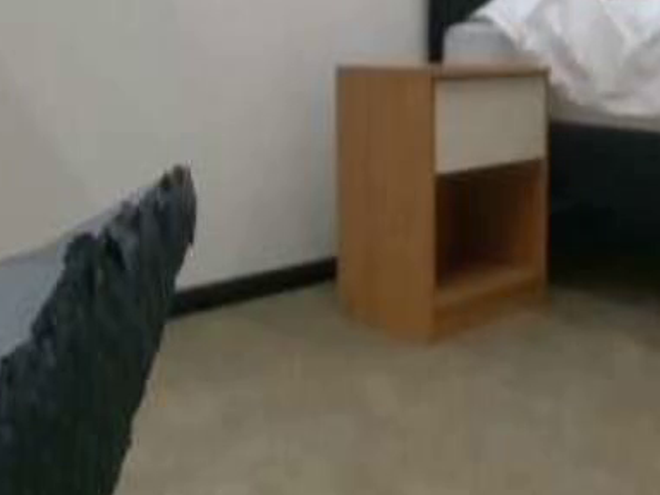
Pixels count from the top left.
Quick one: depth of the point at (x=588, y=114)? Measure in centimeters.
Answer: About 198.4 cm.
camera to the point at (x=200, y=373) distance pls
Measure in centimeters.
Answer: About 172.7 cm.
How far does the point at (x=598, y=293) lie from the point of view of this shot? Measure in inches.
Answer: About 82.9 in.
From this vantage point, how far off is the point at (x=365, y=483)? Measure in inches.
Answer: About 49.9 in.
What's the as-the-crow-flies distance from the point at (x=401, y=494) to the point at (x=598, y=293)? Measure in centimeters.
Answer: About 106.5 cm.
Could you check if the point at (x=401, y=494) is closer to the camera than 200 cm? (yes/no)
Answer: Yes.
